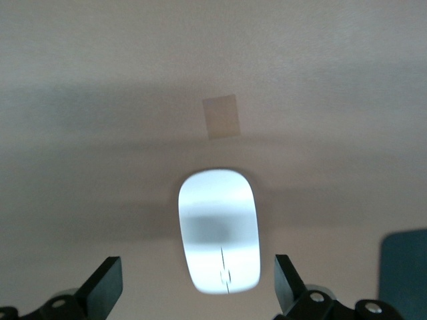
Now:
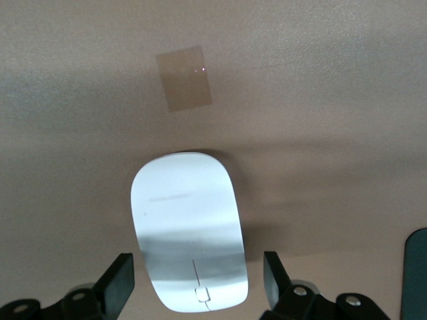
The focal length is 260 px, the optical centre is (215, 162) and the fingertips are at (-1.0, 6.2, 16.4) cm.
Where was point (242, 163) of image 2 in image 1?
[259, 174]
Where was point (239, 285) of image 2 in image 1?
[255, 270]
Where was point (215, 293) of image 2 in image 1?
[235, 276]
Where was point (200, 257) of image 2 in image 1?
[227, 247]
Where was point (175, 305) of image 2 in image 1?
[203, 285]
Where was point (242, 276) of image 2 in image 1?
[256, 260]
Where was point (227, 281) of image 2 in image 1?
[245, 265]
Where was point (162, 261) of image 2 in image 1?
[197, 246]
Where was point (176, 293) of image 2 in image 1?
[205, 273]
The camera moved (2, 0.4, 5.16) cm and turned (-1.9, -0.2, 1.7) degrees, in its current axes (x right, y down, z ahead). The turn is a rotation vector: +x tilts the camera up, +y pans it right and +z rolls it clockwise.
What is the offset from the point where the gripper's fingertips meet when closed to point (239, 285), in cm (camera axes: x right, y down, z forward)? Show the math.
In image 1: (255, 270)
Lens distortion: small
With the camera's turn undone = (255, 270) rotated by (1.9, 0.2, -1.7) degrees = (258, 259)
Disparity in y = 259 - 285 = -26 px
Pixels from centre = 259 - 162 = 97 px
Depth = (focal length · move down - pixels from centre · move ahead) / disparity = (260 · 0.4 - 97 · 5.16) / (-26) = (104 - 500.52) / (-26) = -396.52 / (-26) = 15.3 cm
Right of the camera = (x - centre x) · depth / focal length = (239 - 215) · 15.3 / 260 = 1.4 cm
Down from the camera = (y - centre y) · depth / focal length = (285 - 162) · 15.3 / 260 = 7.2 cm
Offset = (right, down, depth) - fingertips = (1.4, 7.2, 15.3) - (-1.0, 6.2, 16.4) = (2.4, 1.0, -1.1) cm
Between the fingers? maybe
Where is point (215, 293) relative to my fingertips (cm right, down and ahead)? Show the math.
In image 1: (235, 276)
Lens distortion: small
With the camera's turn undone = (235, 276) rotated by (1.9, 0.2, -1.7) degrees = (239, 265)
Disparity in y = 265 - 293 = -28 px
Pixels from centre = 265 - 162 = 103 px
Depth = (focal length · move down - pixels from centre · move ahead) / disparity = (260 · 0.4 - 103 · 5.16) / (-28) = (104 - 531.48) / (-28) = -427.48 / (-28) = 15.3 cm
Right of the camera = (x - centre x) · depth / focal length = (215 - 215) · 15.3 / 260 = 0.0 cm
Down from the camera = (y - centre y) · depth / focal length = (293 - 162) · 15.3 / 260 = 7.7 cm
Offset = (right, down, depth) - fingertips = (0.0, 7.7, 15.3) - (-1.0, 6.2, 16.4) = (1.0, 1.5, -1.1) cm
Between the fingers? maybe
